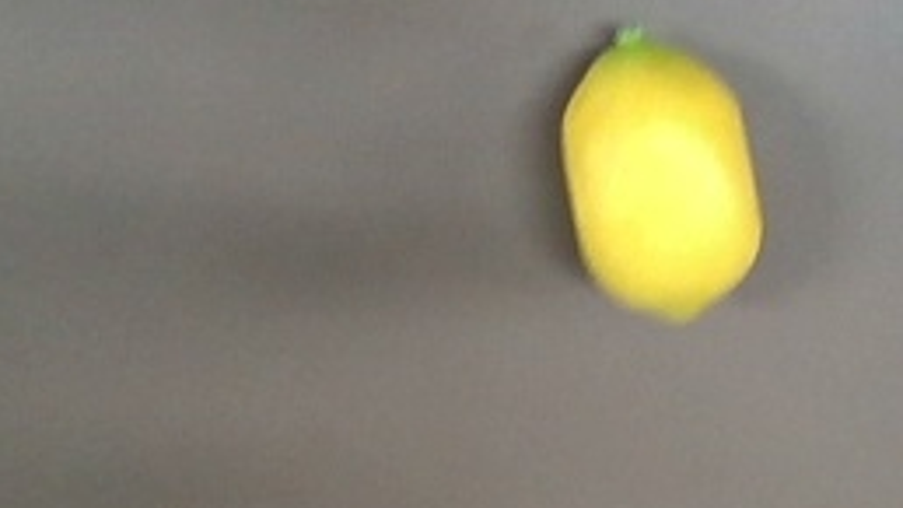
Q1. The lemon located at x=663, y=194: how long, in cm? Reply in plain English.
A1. Based on the photo, the length of the lemon located at x=663, y=194 is estimated at 9.2 cm.

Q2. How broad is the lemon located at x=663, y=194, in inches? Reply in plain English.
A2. The lemon located at x=663, y=194 is approximately 2.2 in in width.

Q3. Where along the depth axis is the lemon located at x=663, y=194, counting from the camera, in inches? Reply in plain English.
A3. The z-distance from the camera to the lemon located at x=663, y=194 is 15.7 in.

